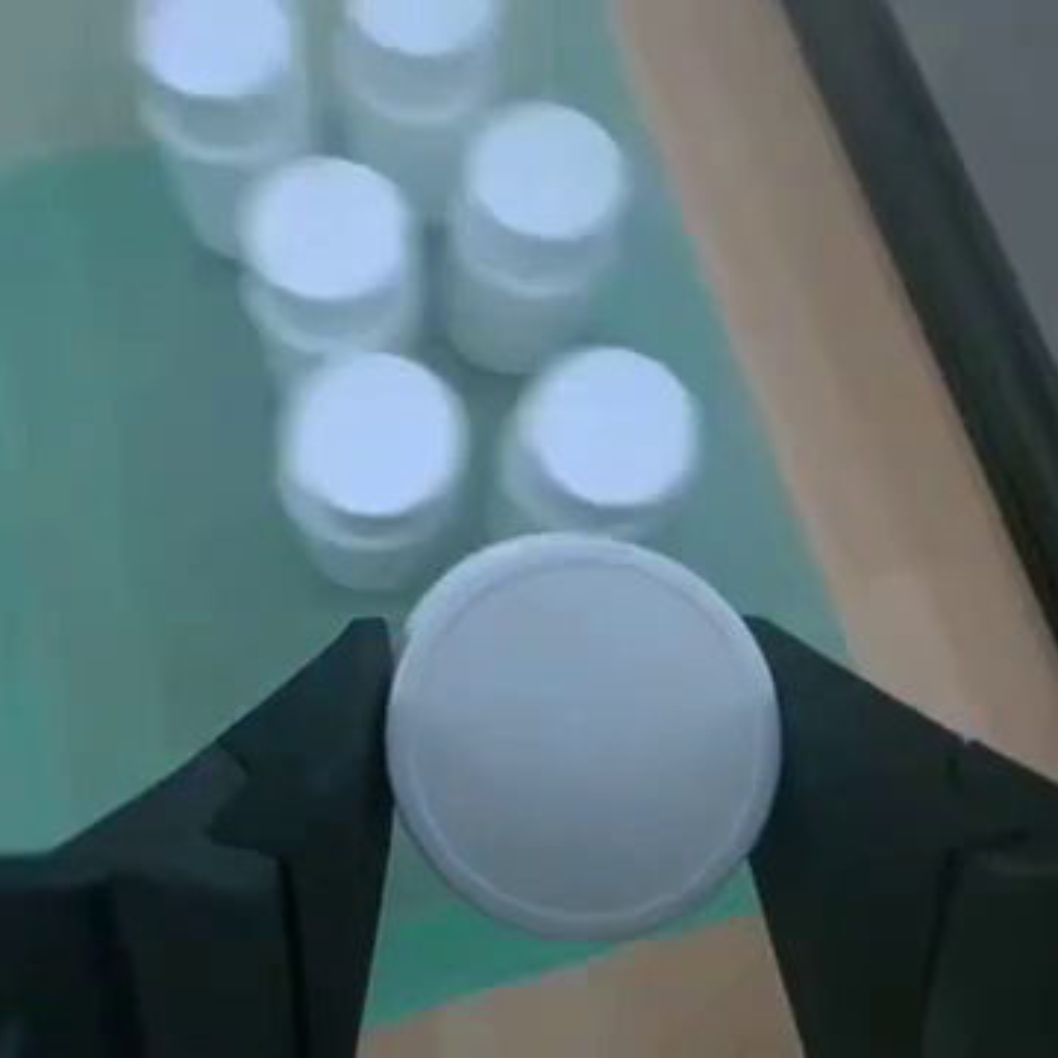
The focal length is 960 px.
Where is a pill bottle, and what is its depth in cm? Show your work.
Location: (580, 730)
Edges: (584, 536), (584, 938)
Span in pixels = 938 − 536 = 402 px
True span ≈ 3.5 cm
Depth = focal length × true span ÷ span in pixels = 960 × 3.5 ÷ 402 = 8.4 cm
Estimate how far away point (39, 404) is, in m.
0.252
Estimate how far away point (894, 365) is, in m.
0.272
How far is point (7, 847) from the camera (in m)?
0.223
